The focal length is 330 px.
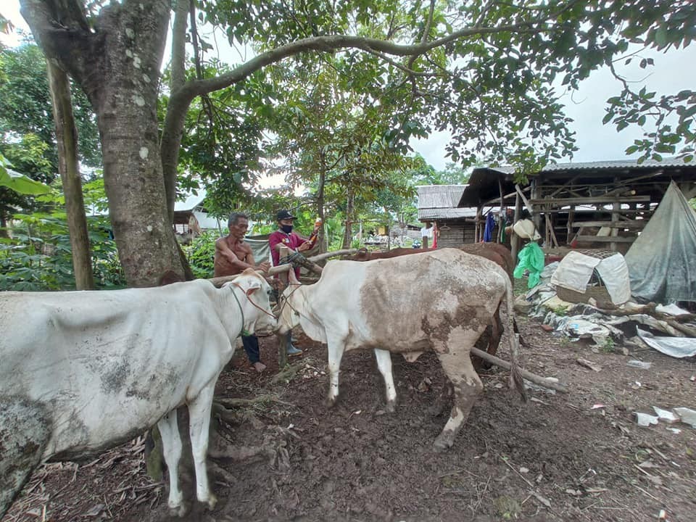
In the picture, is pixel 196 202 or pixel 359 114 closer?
pixel 359 114

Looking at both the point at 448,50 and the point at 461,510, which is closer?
the point at 461,510

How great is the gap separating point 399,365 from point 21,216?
4.70m

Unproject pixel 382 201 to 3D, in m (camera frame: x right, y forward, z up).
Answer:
(2.33, 22.06, 4.04)

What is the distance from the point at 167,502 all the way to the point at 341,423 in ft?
4.82

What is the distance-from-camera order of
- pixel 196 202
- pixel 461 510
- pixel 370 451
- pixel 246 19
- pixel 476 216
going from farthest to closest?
pixel 196 202
pixel 476 216
pixel 246 19
pixel 370 451
pixel 461 510

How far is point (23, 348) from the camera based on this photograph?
1358mm

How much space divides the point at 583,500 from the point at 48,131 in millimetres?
17777

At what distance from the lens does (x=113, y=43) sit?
236cm

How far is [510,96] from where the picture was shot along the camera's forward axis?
4793mm

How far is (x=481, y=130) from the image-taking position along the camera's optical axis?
529 cm

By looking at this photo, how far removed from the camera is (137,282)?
97.2 inches

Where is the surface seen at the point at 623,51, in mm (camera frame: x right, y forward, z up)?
(2814, 3330, 2141)

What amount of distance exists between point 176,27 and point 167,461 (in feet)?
14.2

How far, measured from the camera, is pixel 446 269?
2.83 m

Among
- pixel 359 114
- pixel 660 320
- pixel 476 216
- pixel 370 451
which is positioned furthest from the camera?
pixel 476 216

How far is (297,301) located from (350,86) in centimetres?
374

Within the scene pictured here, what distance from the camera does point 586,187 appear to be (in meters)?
8.86

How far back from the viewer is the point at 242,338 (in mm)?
4352

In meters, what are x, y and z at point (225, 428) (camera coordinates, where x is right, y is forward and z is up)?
(-1.08, 2.88, -1.47)

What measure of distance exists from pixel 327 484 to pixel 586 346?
4.76m

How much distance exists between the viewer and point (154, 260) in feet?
8.20
